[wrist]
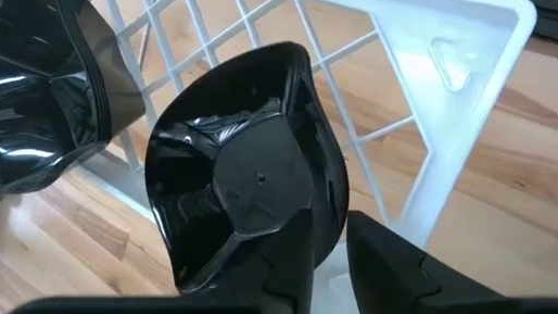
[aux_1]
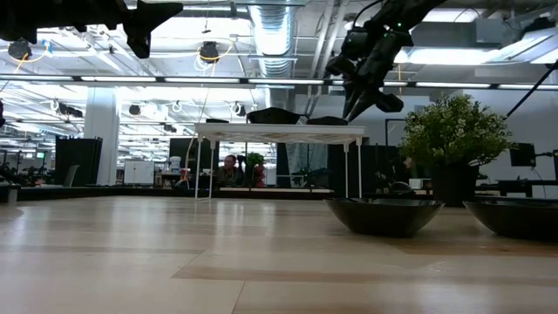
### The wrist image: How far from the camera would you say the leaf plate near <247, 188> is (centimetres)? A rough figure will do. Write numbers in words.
fourteen centimetres

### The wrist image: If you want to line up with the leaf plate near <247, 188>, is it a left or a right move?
left

